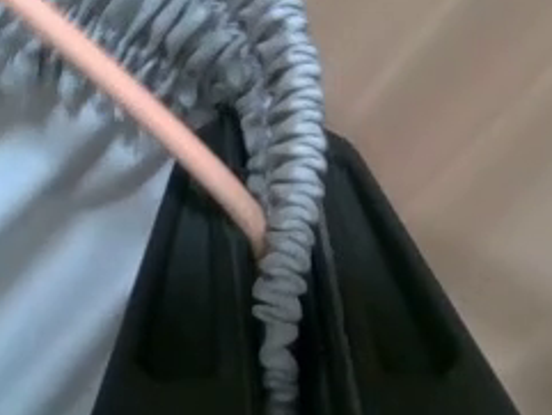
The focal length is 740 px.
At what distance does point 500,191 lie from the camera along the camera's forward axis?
564mm

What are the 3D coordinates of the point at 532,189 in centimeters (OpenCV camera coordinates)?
(18.5, -1.4, 55.7)

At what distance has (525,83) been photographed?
0.516 m

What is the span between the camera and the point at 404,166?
0.571 metres

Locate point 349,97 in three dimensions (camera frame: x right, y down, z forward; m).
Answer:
(0.053, -0.081, 0.548)

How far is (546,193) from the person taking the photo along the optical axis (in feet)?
1.826

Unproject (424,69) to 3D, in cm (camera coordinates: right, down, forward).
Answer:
(10.3, -9.7, 52.5)

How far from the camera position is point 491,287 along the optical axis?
61.0 cm

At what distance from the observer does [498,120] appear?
1.752ft

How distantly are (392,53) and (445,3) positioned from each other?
49mm

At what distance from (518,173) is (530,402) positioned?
0.225 m

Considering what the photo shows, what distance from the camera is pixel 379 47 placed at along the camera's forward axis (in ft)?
1.712

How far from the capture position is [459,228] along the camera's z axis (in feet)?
1.929

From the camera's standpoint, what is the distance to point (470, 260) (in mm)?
602
